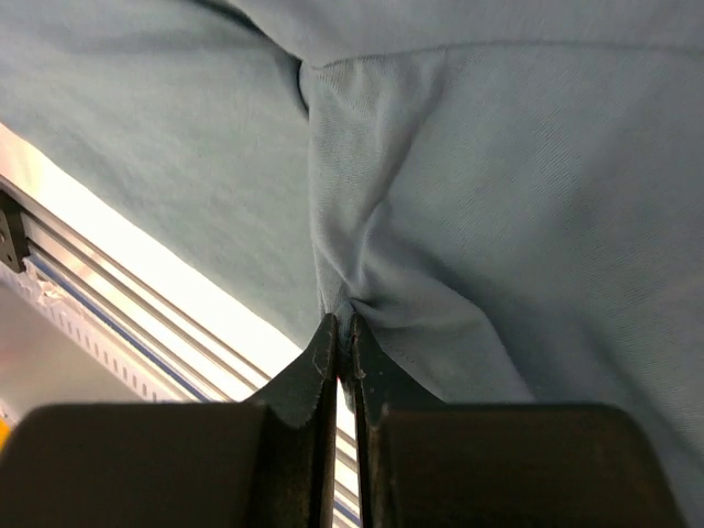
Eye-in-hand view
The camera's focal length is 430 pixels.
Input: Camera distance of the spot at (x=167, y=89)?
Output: 16 cm
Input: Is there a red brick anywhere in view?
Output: No, there is no red brick in view.
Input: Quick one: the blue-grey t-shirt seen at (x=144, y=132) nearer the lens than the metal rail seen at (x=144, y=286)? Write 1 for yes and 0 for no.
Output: 1
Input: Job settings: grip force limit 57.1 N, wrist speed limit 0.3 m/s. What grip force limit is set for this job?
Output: 57.1 N
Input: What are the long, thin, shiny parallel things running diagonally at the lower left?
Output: They look like metal rods or rails.
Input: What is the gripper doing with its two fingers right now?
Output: It is pinching a fold of blue-grey fabric between its fingertips.
